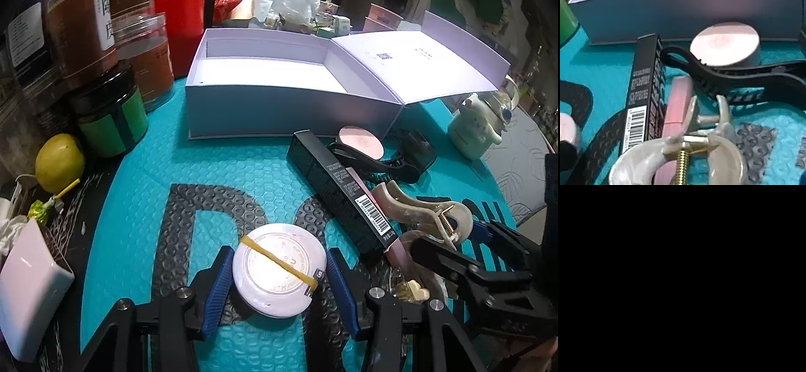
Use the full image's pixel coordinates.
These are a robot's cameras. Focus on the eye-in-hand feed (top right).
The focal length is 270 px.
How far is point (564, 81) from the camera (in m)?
0.244
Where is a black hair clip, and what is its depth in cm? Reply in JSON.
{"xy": [746, 79], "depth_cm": 15.9}
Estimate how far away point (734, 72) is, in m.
0.168
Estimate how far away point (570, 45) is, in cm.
29.1
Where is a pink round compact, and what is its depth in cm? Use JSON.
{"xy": [724, 46], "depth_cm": 18.5}
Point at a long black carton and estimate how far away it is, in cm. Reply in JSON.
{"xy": [648, 96], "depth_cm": 16.5}
